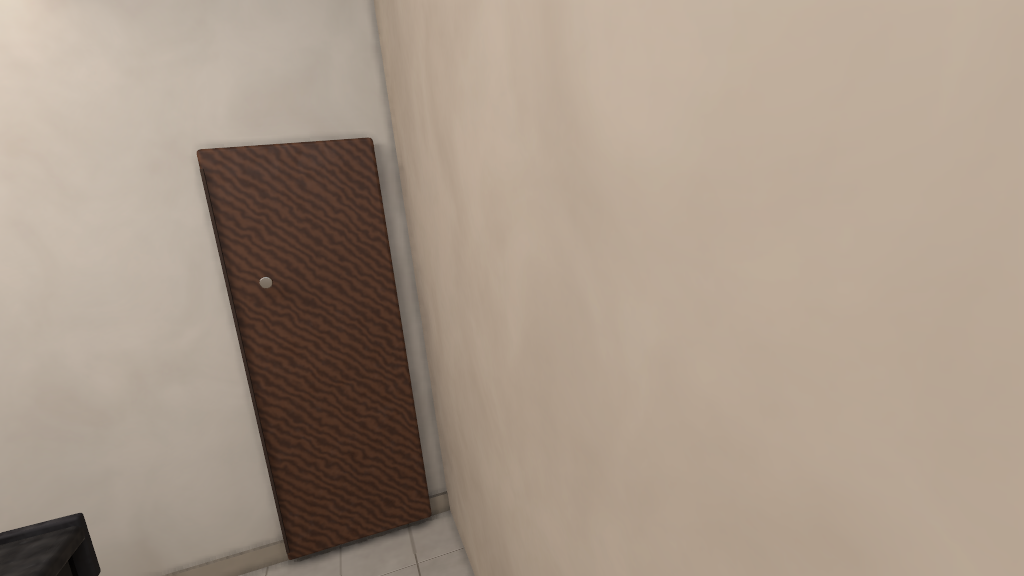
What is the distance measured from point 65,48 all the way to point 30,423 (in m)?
1.314

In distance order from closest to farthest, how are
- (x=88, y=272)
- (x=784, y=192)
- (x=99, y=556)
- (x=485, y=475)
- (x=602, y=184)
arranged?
(x=784, y=192), (x=602, y=184), (x=485, y=475), (x=88, y=272), (x=99, y=556)

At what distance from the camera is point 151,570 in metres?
1.979

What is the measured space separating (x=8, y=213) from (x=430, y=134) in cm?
152.5

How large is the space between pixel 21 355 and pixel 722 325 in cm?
233.0

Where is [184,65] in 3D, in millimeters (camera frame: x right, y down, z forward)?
(-1170, -795, 1765)

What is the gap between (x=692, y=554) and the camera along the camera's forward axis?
48.1cm

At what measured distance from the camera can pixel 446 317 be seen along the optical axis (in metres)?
1.569

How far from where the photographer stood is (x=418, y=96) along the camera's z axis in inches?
55.13

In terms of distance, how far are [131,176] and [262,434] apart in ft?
3.498

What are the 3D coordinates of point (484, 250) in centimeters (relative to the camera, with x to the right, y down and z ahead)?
(-5.6, -7.7, 101.1)

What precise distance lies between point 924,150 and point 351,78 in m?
2.050

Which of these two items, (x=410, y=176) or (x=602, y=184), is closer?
(x=602, y=184)

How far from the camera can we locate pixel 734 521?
414 mm

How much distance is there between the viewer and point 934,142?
0.233 m

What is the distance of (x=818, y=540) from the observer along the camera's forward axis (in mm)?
335

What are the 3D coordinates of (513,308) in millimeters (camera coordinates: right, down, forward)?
(3, 37, 892)

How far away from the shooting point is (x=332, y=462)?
2089 mm

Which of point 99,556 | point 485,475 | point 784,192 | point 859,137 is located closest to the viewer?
point 859,137

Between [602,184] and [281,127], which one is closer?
[602,184]

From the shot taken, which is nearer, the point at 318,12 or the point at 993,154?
the point at 993,154

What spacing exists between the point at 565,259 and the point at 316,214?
1.544 m

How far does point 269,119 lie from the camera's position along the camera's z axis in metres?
1.878
